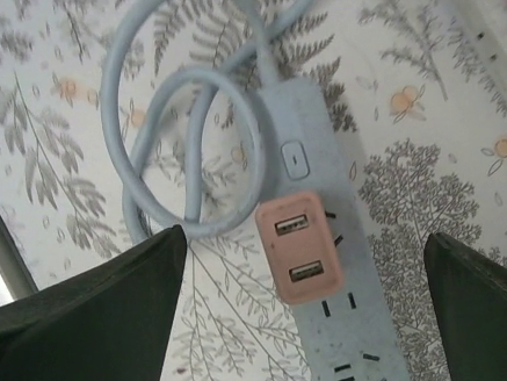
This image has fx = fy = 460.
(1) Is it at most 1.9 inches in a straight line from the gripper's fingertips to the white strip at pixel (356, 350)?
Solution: No
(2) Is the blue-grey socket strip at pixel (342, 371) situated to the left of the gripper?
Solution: No
